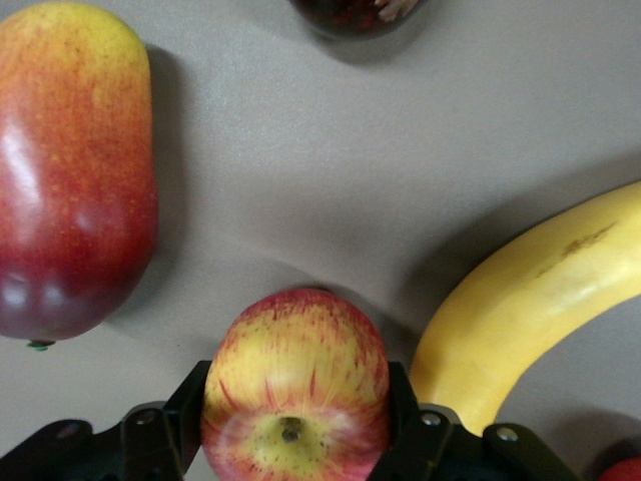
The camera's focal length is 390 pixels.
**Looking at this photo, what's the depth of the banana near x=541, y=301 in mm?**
139

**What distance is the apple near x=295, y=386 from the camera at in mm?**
116

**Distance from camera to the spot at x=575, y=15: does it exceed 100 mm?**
Yes

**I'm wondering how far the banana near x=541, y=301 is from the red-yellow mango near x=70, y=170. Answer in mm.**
164

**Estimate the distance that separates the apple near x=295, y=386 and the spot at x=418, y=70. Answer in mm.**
132

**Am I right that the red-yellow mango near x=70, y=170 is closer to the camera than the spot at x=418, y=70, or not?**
Yes

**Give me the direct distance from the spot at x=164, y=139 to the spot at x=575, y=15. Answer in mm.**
177

